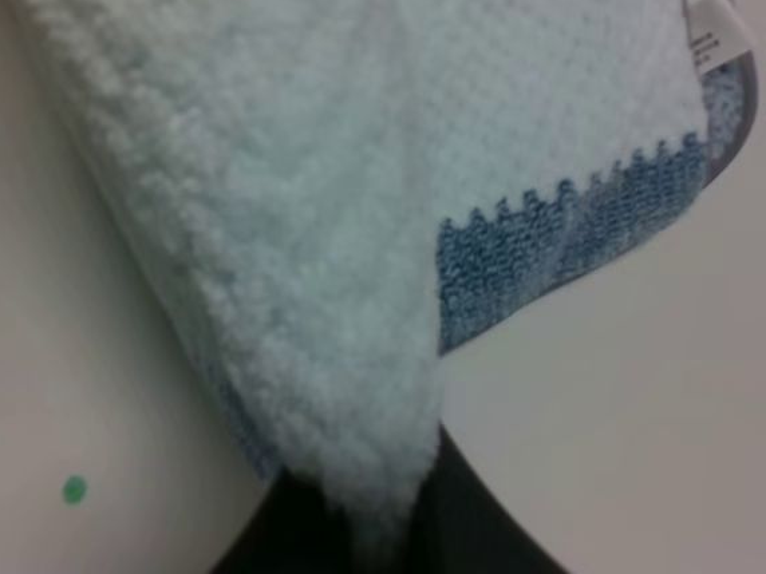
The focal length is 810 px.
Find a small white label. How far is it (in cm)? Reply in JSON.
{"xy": [722, 38], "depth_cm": 25.5}
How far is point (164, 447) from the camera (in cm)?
24.6
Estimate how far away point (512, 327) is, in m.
0.269
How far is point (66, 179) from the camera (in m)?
0.221
